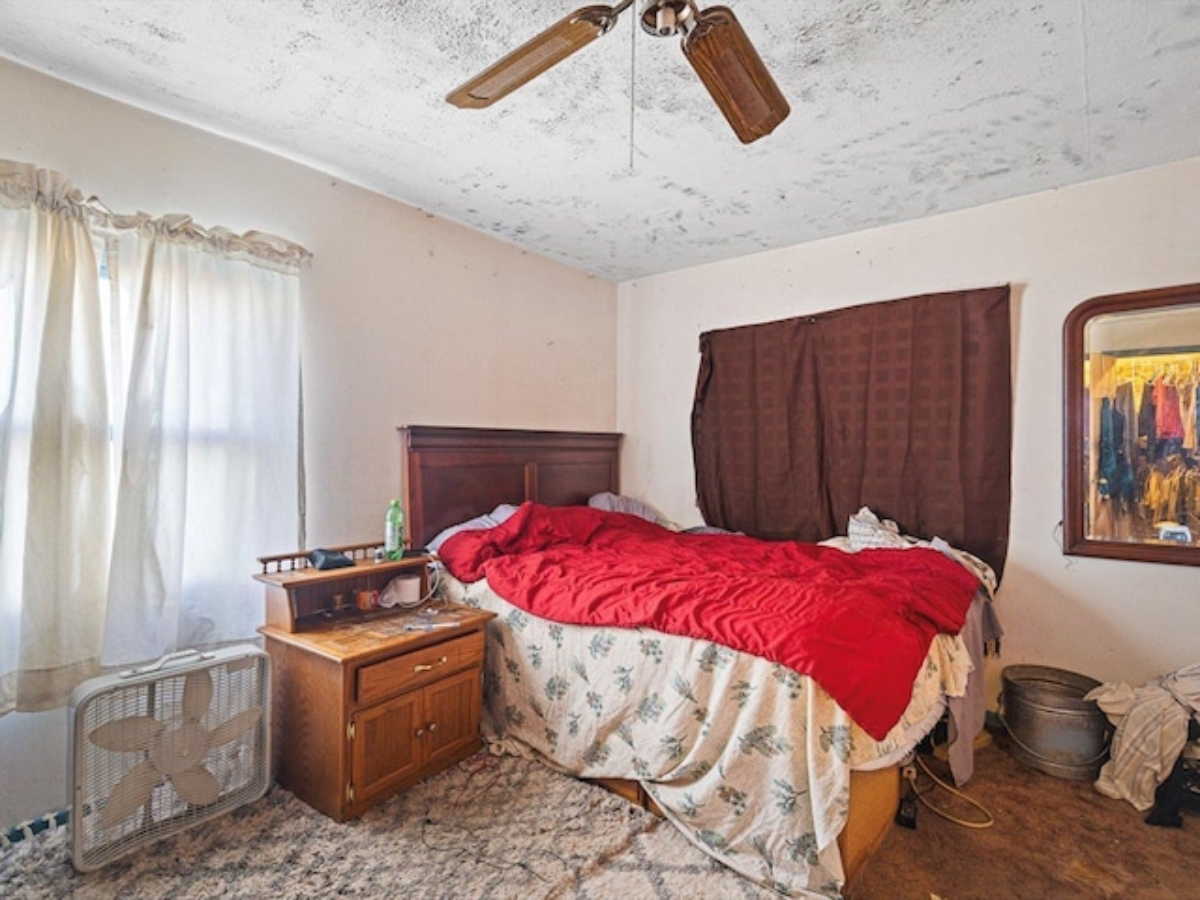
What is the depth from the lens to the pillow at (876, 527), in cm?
288.1
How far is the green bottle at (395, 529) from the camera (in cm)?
254.7
